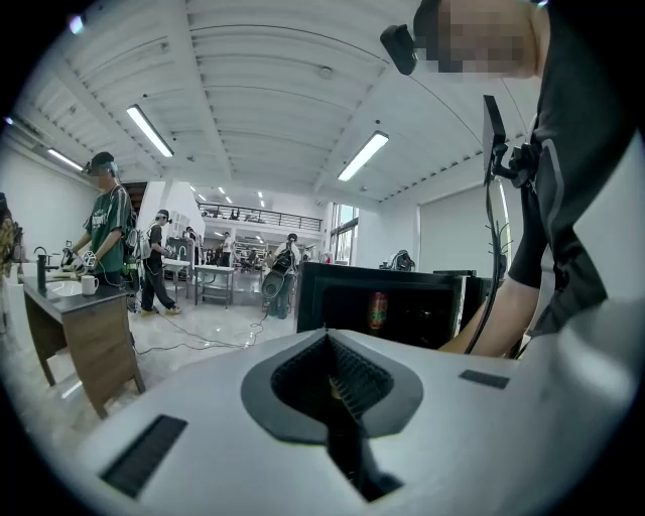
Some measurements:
For this image, determine the depth of the surface at (x=317, y=122).
1. 1.56 metres 2. 0.26 metres 3. 0.47 metres 4. 0.86 metres
1.
How far does the camera sit from the red can at (x=379, y=309)?
1. 0.23 metres 2. 0.79 metres 3. 0.12 metres 4. 0.42 metres
4.
Check whether the distance from the camera to the fridge at (x=403, y=303) exceeds 0.3 metres.
1. Yes 2. No
1.
